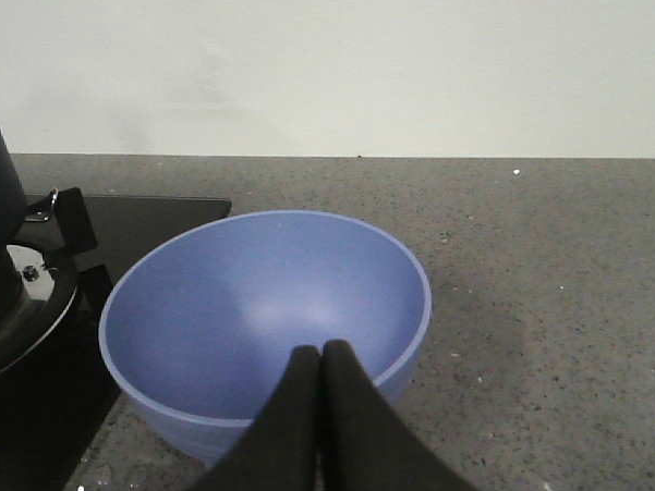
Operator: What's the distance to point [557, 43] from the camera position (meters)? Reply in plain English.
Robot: Measured from the camera, point [557, 43] is 0.469 m away.
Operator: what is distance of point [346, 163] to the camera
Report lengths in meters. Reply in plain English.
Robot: Point [346, 163] lies at roughly 0.525 m from the camera.
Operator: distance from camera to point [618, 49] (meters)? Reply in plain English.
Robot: The camera is separated from point [618, 49] by 0.466 m.
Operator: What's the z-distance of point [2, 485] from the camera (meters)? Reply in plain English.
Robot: The distance from the camera to point [2, 485] is 0.250 m.
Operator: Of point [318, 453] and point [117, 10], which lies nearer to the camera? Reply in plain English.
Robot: Out of point [318, 453] and point [117, 10], closest to the camera is point [318, 453].
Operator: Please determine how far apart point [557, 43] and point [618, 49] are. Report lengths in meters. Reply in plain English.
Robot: Going straight from point [557, 43] to point [618, 49] covers 0.052 m.
